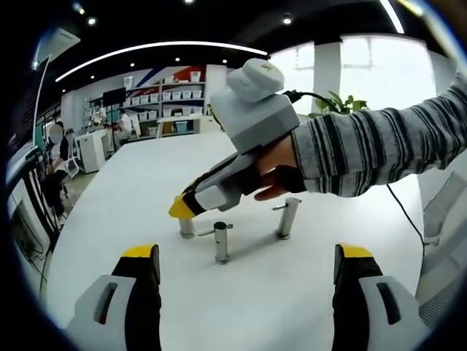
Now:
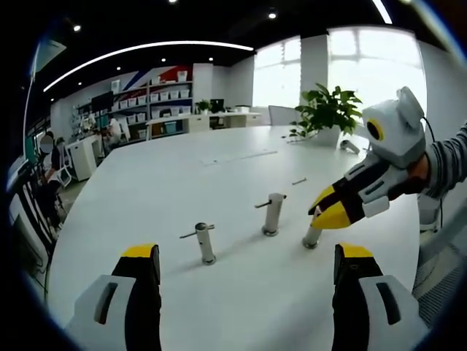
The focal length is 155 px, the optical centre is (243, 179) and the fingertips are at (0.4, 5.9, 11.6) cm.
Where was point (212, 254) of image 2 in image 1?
[226, 253]
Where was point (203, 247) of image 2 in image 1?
[219, 246]
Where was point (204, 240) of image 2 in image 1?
[222, 239]
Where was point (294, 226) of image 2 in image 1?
[308, 230]
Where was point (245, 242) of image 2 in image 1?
[259, 243]
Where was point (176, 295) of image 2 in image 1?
[184, 292]
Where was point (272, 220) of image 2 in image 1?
[286, 223]
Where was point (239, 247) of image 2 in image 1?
[253, 248]
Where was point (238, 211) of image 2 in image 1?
[255, 213]
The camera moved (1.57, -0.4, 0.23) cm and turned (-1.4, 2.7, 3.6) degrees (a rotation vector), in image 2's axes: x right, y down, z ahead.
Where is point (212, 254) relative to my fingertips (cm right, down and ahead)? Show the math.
Match in image 1: (226, 253)
Lens distortion: too large to triangulate
Depth ≈ 17.2 cm
Right of the camera ≈ -3.7 cm
Down from the camera ≈ 9.2 cm
Offset = (right, down, depth) - fingertips = (-3.7, 9.2, 17.2) - (0.4, 5.9, 11.6) = (-4.1, 3.3, 5.6) cm
Would the fingertips close on that exact spot? no
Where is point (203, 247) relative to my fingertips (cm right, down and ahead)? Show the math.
Match in image 1: (219, 246)
Lens distortion: too large to triangulate
Depth ≈ 15.7 cm
Right of the camera ≈ -4.4 cm
Down from the camera ≈ 7.6 cm
Offset = (right, down, depth) - fingertips = (-4.4, 7.6, 15.7) - (0.4, 5.9, 11.6) = (-4.8, 1.7, 4.1) cm
Would the fingertips close on that exact spot? no
